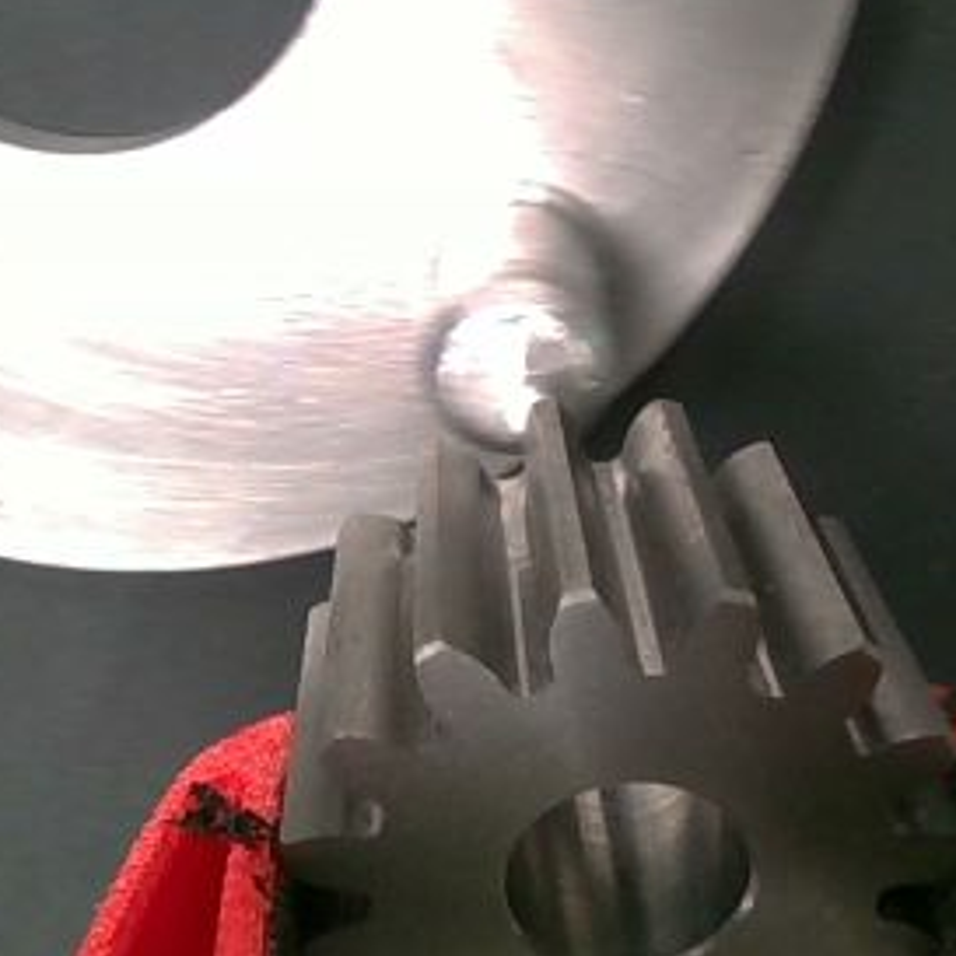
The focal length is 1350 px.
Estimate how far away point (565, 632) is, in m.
0.074
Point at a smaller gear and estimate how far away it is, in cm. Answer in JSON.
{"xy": [625, 751], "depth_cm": 7.7}
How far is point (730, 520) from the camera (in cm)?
9.0
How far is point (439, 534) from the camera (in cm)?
8.4
